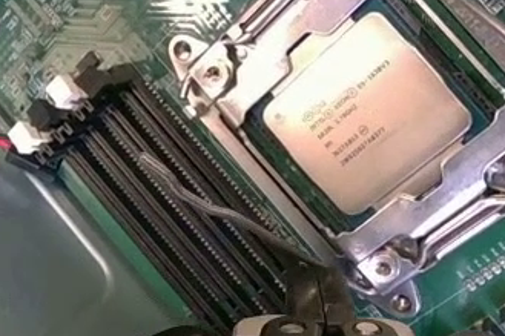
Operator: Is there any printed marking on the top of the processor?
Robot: Yes, there is
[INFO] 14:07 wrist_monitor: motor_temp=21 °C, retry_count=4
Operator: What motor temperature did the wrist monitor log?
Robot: 21 °C
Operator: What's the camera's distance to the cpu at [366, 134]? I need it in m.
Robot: 0.155 m.
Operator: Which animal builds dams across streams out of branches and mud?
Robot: Beavers build dams out of branches and mud.
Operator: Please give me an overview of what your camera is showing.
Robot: The view shows part of a green circuit board with a processor seated in a metal frame. Beside it is a row of long, dark, parallel slots with black and white latches at one end. Part of a gripper reaches in from the bottom edge.
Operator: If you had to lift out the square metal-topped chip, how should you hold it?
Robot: Gently, by its edges
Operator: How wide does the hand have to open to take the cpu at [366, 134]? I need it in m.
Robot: 0.043 m.
